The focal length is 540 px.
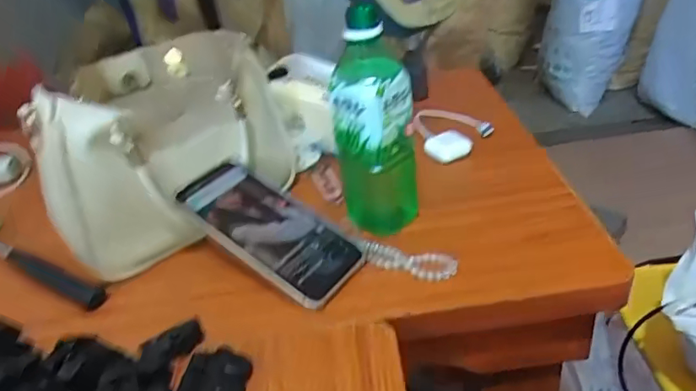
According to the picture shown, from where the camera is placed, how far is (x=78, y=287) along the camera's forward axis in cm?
50.6

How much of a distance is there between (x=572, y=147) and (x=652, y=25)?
556 mm

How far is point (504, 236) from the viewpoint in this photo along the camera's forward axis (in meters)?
0.489

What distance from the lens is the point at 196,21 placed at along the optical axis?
1231 mm

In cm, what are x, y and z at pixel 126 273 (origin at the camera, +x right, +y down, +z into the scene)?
(-19.7, 6.9, 48.6)

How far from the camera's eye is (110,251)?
47.4 centimetres

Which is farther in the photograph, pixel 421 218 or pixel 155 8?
pixel 155 8

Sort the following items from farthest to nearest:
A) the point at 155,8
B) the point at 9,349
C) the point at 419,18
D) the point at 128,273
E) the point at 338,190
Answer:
the point at 155,8, the point at 419,18, the point at 338,190, the point at 128,273, the point at 9,349

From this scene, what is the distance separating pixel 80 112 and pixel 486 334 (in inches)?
14.60

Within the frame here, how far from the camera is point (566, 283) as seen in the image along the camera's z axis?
42.5 cm

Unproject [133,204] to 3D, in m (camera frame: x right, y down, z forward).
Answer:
(-0.179, 0.007, 0.457)

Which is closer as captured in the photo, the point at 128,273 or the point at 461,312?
the point at 461,312

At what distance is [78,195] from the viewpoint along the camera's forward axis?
45.6cm

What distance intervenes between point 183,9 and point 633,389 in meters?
1.175

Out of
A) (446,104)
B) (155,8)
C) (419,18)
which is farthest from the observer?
(155,8)

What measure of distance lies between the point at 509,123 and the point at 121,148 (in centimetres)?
43.4

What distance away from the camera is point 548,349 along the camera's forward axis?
484 millimetres

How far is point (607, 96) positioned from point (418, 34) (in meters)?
1.044

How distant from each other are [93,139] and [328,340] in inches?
9.61

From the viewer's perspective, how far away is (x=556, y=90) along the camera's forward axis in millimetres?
1870

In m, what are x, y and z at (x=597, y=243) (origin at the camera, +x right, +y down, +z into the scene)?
(0.210, 0.041, 0.449)

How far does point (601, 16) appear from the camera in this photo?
5.540ft

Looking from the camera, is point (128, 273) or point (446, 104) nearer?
point (128, 273)
